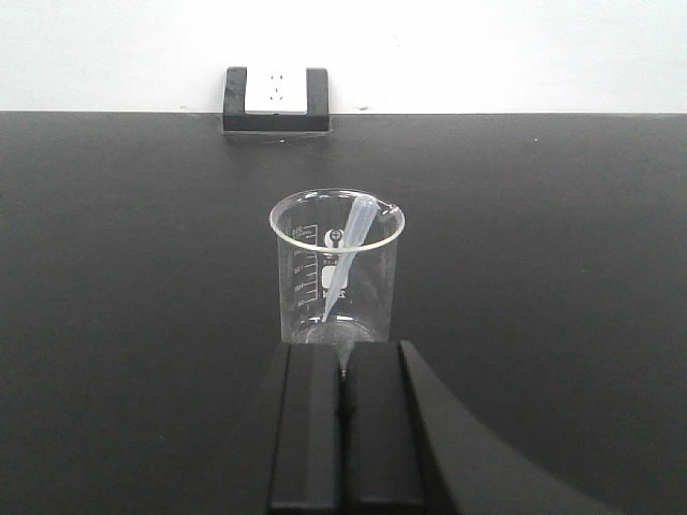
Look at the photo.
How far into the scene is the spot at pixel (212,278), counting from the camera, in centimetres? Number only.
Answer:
41.0
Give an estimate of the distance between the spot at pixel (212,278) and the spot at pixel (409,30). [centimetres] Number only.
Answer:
52.3
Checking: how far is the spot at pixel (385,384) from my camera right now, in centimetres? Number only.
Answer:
10.0
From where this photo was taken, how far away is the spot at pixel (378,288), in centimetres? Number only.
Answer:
30.0
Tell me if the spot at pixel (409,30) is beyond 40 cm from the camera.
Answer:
Yes.
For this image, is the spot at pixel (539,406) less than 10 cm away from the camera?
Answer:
No.
